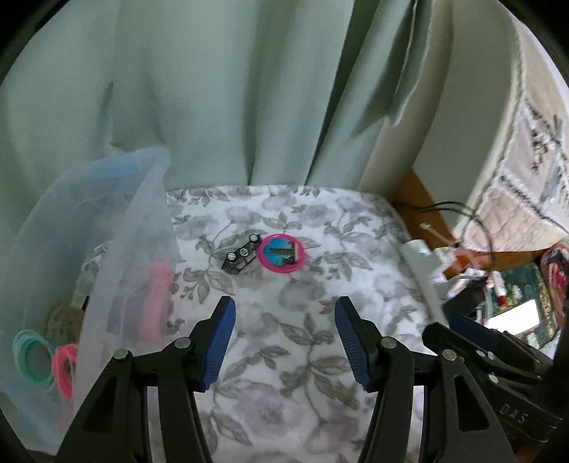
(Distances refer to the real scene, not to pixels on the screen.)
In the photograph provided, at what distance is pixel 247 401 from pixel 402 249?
1.120 ft

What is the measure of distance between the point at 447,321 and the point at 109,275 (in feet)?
1.308

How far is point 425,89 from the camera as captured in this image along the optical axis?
25.0 centimetres

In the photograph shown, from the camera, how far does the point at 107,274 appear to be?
0.108 metres

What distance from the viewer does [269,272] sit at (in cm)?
30.9

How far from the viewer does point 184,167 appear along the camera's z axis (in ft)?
1.146

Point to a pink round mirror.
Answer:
(282, 254)

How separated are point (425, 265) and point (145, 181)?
1.248ft

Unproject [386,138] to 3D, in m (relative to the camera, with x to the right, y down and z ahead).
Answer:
(0.200, -0.209, 0.362)

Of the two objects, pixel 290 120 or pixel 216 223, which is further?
pixel 216 223

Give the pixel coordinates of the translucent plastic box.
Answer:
(117, 228)

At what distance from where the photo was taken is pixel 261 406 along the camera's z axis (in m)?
0.194

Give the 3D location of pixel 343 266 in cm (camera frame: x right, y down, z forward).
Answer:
(9.1, 3.4, 32.8)

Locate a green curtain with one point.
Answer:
(213, 89)

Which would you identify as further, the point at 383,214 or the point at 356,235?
the point at 383,214

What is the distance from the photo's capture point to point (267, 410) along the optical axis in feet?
0.628

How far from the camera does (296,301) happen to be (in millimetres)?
284

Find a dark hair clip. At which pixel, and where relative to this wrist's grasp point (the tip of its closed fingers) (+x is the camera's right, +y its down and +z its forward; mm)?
(240,257), offset (-59, -18, 159)

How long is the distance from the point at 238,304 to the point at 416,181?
39.2cm

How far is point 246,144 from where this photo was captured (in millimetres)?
355
